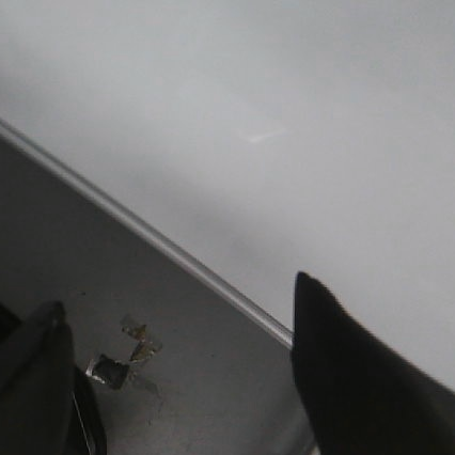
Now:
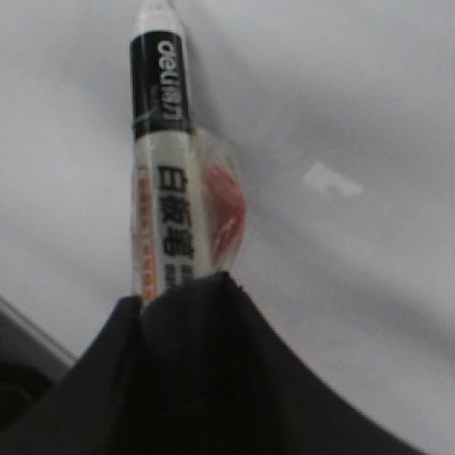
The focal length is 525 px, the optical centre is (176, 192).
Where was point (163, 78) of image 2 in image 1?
out of view
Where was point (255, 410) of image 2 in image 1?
on the gripper
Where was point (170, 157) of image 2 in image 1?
out of view
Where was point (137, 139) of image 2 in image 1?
out of view
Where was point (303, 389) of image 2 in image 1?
on the gripper
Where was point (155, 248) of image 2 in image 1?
out of view
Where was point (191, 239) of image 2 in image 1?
out of view
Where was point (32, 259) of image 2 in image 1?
[23, 44]
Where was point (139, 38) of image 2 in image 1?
out of view
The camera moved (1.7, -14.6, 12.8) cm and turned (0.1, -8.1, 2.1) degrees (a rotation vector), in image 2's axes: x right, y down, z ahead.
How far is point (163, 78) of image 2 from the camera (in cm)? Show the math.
Match in image 1: out of view, so can't triangulate
Estimated depth ≈ 13.1 cm
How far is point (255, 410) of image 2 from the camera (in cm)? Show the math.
Match in image 1: it moves with the camera, so can't triangulate
Estimated depth ≈ 7.3 cm
